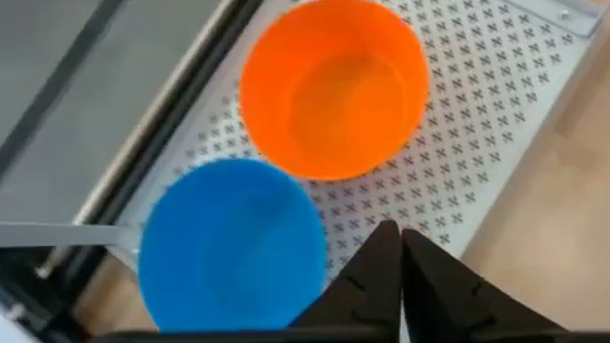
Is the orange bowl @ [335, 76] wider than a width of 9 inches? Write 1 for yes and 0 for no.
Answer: 0
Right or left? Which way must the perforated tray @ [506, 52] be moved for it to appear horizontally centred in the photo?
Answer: left
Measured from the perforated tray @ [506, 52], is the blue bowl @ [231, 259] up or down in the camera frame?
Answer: down
